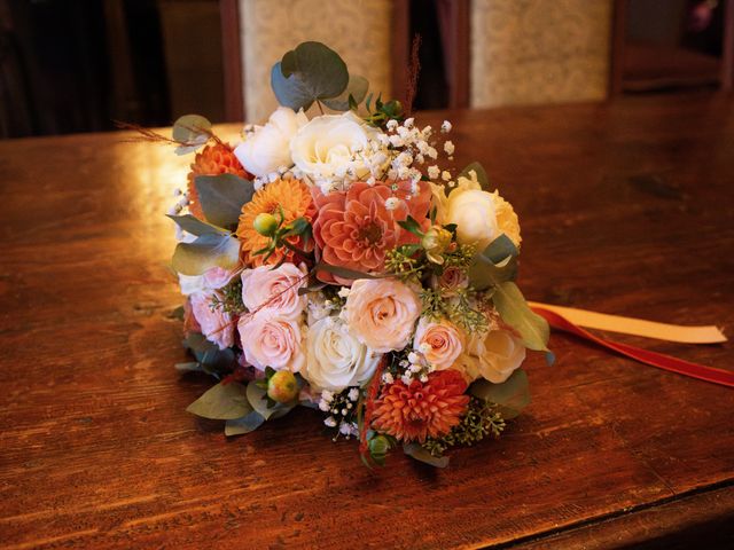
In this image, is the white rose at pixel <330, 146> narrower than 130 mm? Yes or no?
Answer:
yes
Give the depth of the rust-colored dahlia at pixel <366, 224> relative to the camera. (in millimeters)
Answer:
919
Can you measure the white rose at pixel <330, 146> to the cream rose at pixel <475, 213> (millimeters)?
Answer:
124
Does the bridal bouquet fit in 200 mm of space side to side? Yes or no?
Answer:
no
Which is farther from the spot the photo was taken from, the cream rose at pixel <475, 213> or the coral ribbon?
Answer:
coral ribbon
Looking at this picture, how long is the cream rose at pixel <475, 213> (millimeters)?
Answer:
77
